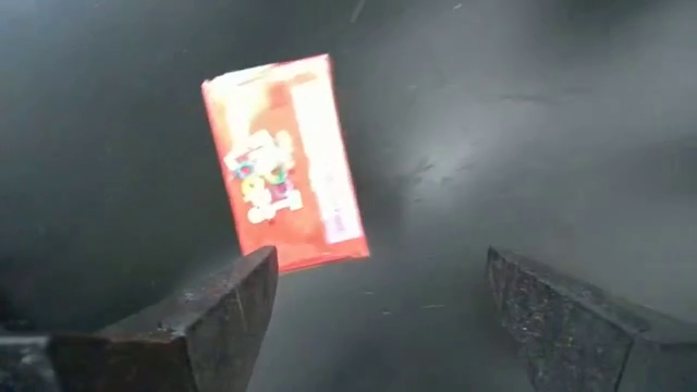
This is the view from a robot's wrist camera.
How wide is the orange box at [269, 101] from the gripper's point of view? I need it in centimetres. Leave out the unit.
4.2
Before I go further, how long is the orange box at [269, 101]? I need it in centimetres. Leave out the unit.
7.0
